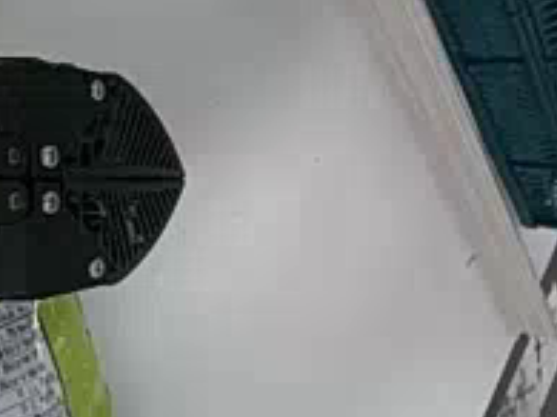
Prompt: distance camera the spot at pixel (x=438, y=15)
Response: 42 cm

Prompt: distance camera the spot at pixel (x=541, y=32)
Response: 39 cm

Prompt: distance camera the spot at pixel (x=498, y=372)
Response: 57 cm

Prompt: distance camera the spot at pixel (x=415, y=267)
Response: 46 cm

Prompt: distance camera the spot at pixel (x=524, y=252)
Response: 50 cm

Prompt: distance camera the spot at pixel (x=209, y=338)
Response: 33 cm

